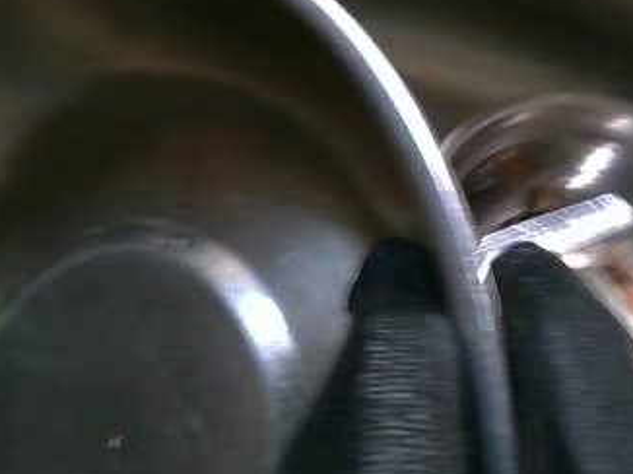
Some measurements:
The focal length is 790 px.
distance camera to the surface at (564, 412): 6.5 centimetres
3D dist the surface at (307, 288) to the surface at (309, 193): 1.6 centimetres
the surface at (439, 436) to the surface at (455, 257) straight line: 2.2 centimetres
